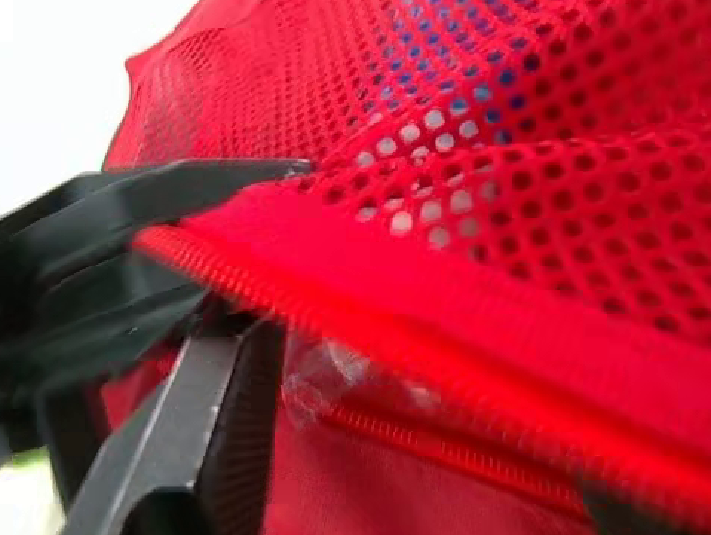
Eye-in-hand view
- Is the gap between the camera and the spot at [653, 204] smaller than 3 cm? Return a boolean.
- False
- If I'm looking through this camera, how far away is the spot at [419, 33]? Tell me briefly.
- It's roughly 12.2 cm from the lens.
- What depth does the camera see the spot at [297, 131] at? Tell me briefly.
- 14.1 cm, roughly.
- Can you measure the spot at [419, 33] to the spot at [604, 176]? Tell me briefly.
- Roughly 5.7 cm.
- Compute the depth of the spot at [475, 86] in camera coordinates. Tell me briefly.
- I'd say 10.0 cm.
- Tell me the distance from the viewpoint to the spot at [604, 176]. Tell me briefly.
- It's roughly 8.3 cm from the lens.
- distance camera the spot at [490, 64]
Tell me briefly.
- About 10.0 cm.
